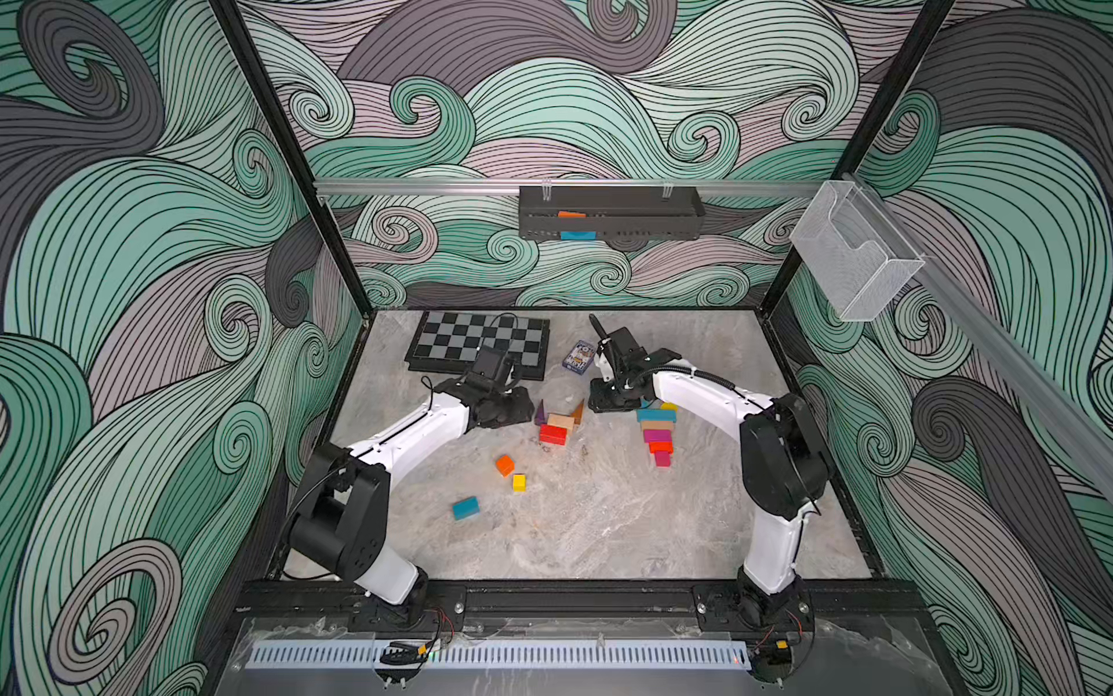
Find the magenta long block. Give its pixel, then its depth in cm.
(650, 435), 97.9 cm
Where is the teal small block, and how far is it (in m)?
(470, 506), 0.857 m
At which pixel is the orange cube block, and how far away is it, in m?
(505, 466), 0.901 m
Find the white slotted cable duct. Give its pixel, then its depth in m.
(697, 655), 0.713 m
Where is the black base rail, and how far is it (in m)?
(852, 608), 0.761 m
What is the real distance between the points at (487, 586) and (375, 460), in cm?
45.0
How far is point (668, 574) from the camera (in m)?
0.791
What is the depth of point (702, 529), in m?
0.842
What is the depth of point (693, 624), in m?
0.735
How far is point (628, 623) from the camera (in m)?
0.736
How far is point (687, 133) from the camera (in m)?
0.899
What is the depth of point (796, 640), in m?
0.713
